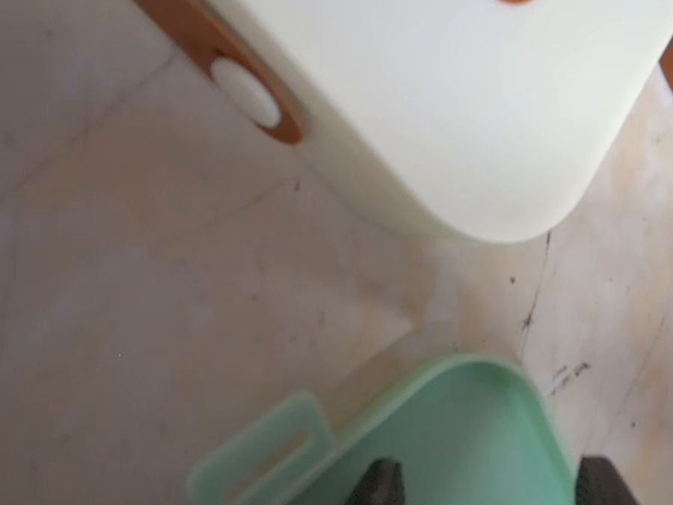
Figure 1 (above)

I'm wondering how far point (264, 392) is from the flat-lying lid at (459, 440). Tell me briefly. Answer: Close to 42 millimetres.
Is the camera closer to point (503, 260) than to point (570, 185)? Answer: No
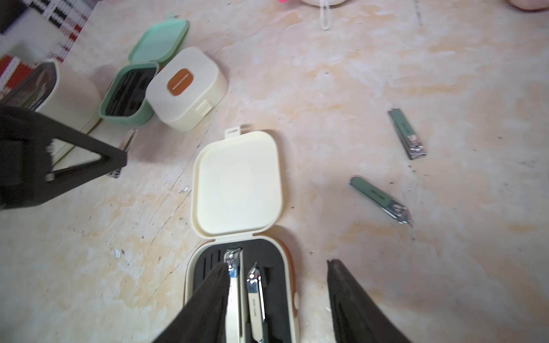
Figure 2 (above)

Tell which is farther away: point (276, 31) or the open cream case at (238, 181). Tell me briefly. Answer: My answer is point (276, 31).
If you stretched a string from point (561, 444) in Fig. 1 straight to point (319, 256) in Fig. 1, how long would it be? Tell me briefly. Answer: roughly 72 millimetres
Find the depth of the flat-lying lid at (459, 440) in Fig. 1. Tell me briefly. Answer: The camera is 108 millimetres from the flat-lying lid at (459, 440) in Fig. 1.
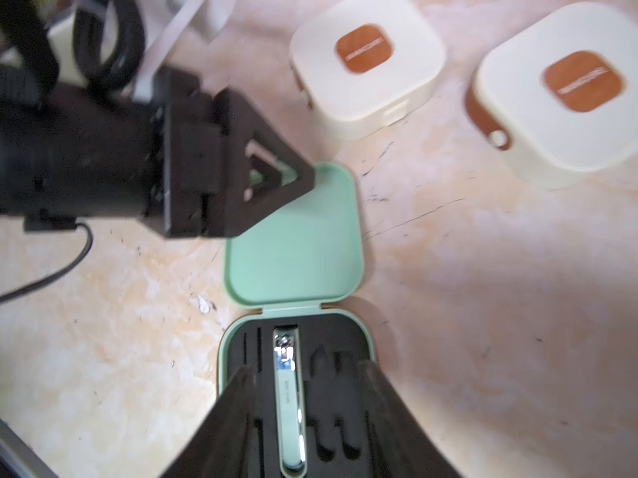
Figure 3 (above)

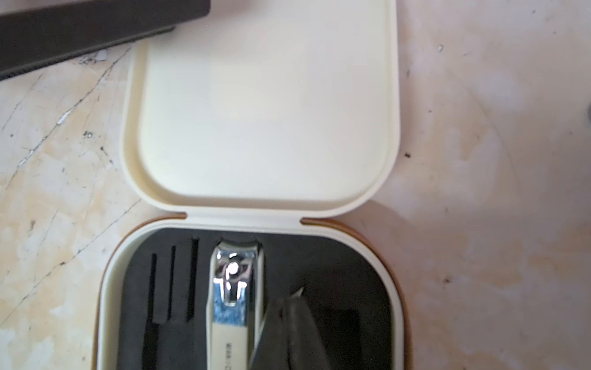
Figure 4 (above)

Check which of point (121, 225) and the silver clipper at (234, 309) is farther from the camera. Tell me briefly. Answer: Point (121, 225) is the more distant one.
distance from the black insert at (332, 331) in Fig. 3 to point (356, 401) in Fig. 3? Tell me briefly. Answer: Around 43 millimetres.
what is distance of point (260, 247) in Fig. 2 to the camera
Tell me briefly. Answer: 191 millimetres or so.
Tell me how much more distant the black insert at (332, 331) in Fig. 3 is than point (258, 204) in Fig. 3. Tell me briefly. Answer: Roughly 30 millimetres farther from the camera.
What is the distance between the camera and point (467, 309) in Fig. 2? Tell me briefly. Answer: It's about 145 millimetres away.
